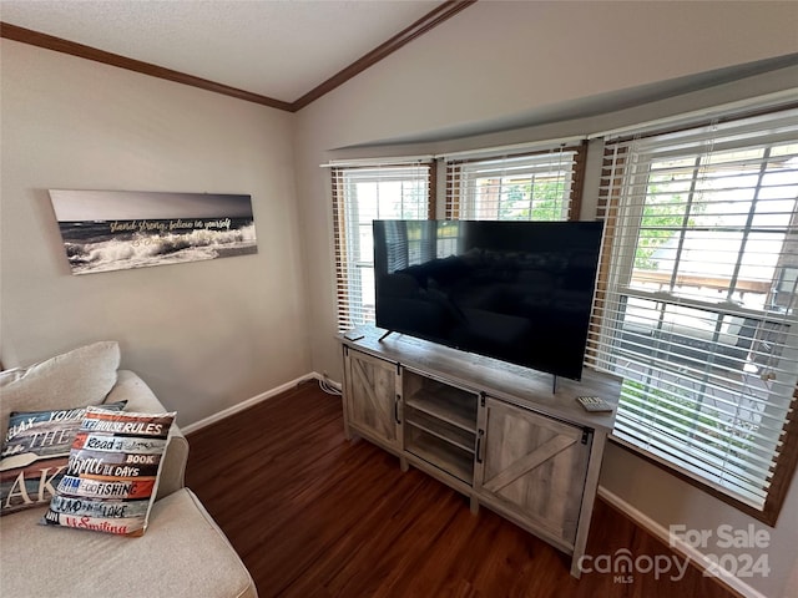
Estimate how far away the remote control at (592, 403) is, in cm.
141.0
